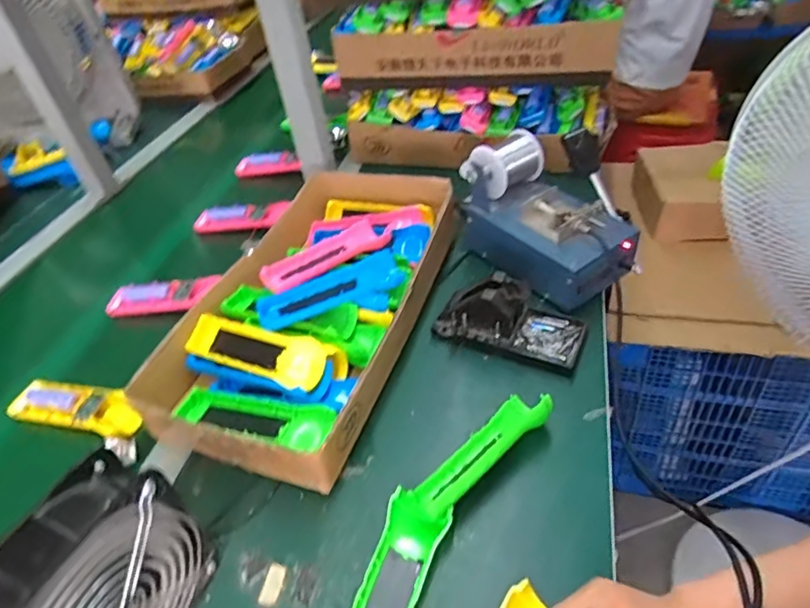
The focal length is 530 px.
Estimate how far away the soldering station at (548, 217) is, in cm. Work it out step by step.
Edge pixels: (568, 133), (568, 311)
Actual span ≈ 22.2 cm
Span in pixels = 311 - 133 = 178 px
Distance = focal length * actual span / span in pixels = 530 * 22.2 / 178 = 66.1 cm
